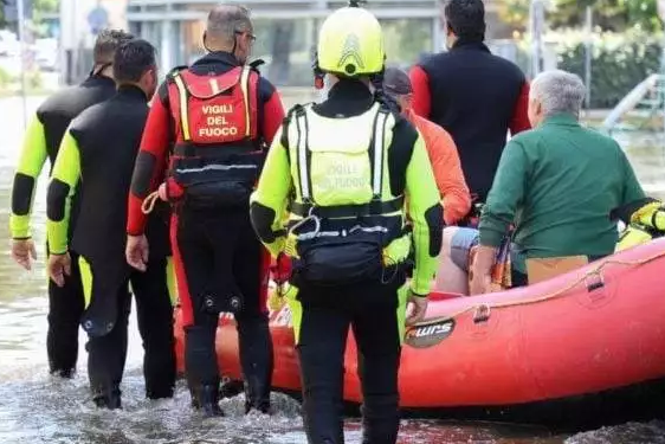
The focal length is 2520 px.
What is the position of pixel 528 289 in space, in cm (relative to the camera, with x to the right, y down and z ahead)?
(76, 26, 980)

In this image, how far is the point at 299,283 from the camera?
26.3 feet

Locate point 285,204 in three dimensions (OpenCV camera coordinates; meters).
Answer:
(-0.15, -0.06, 8.16)

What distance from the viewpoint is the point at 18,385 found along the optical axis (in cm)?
1121

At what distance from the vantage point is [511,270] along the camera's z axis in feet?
34.9

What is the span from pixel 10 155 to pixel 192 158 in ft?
79.9

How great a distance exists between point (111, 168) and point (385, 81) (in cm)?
125

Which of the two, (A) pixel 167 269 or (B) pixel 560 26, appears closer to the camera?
(A) pixel 167 269

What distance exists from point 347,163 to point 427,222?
363mm

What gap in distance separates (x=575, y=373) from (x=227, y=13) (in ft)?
6.45

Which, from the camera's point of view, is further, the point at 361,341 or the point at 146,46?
the point at 146,46

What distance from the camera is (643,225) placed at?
10345 mm

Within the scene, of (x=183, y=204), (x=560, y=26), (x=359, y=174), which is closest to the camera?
(x=359, y=174)

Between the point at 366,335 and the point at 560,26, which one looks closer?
the point at 366,335

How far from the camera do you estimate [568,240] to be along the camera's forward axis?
1023 cm

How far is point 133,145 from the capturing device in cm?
1038

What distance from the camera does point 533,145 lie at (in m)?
10.1

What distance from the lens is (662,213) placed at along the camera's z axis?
33.9 ft

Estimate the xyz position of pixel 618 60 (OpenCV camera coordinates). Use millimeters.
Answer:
(5459, -3074, 48150)

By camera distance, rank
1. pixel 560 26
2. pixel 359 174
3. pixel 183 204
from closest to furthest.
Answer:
pixel 359 174, pixel 183 204, pixel 560 26

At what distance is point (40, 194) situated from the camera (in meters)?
23.3

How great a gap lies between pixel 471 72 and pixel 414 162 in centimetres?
320

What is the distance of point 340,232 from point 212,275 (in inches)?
81.2
